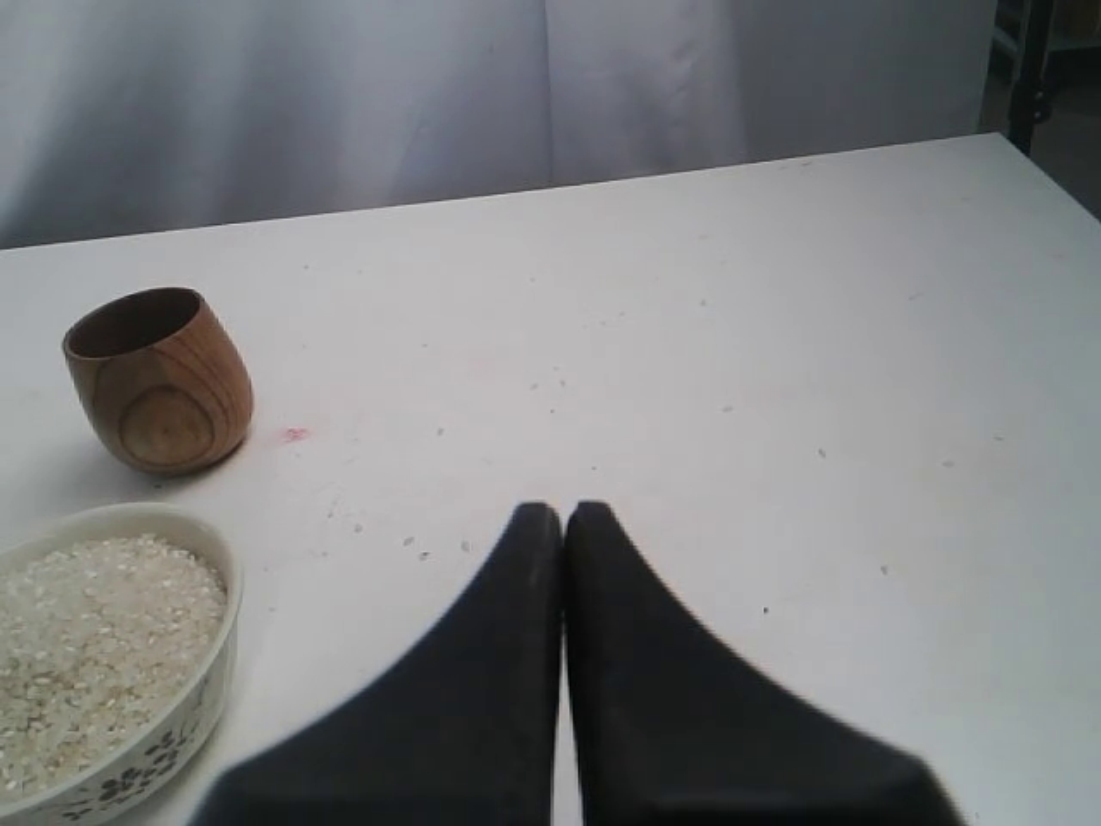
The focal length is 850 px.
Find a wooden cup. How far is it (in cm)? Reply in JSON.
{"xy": [162, 382], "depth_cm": 38.8}
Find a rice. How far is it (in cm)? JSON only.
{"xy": [109, 623], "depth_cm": 29.9}
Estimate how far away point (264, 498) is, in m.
0.410
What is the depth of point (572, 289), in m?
0.547
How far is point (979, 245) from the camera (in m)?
0.534
